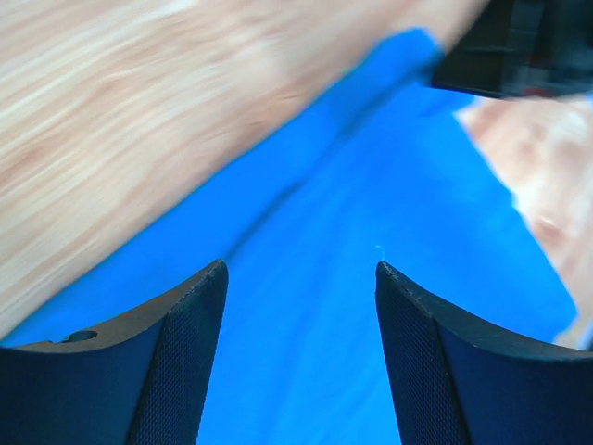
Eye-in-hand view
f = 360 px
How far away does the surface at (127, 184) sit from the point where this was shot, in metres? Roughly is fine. 0.23 metres
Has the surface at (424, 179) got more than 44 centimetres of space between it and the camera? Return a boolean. false
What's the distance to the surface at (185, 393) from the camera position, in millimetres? 100 millimetres
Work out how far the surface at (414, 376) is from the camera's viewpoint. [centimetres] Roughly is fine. 10 centimetres
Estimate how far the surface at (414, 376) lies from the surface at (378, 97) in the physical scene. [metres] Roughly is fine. 0.25 metres
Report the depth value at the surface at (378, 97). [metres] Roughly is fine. 0.30 metres
